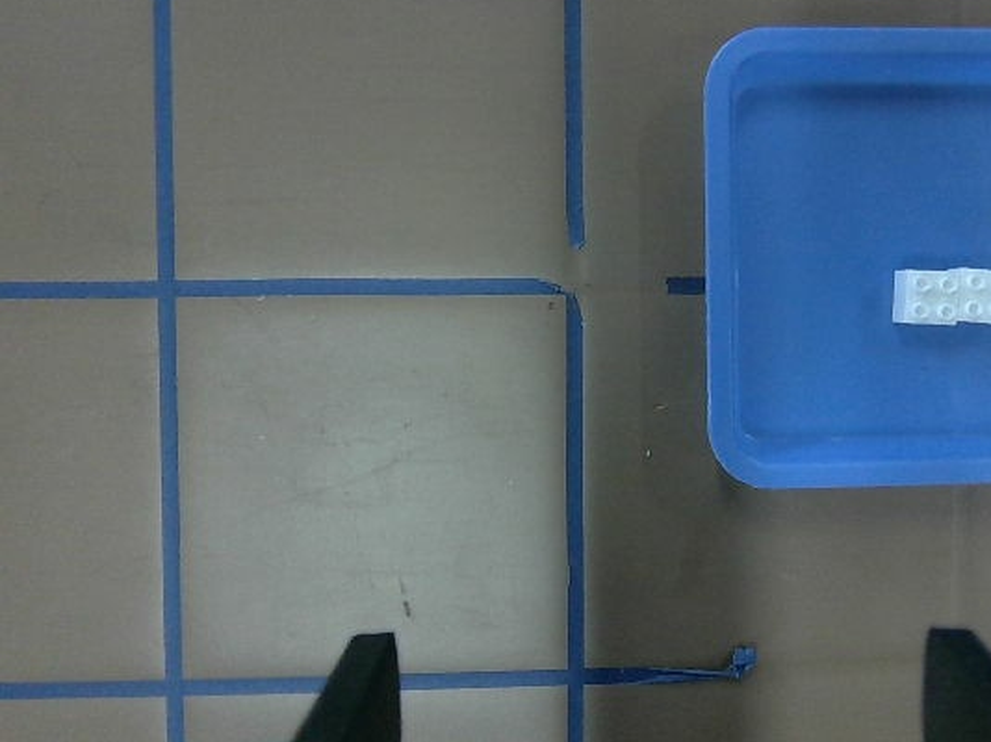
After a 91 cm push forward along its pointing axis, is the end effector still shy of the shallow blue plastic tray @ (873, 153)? No.
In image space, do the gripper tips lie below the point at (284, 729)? No.
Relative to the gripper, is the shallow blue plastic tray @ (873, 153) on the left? No.
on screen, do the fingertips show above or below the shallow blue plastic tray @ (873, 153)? Below.
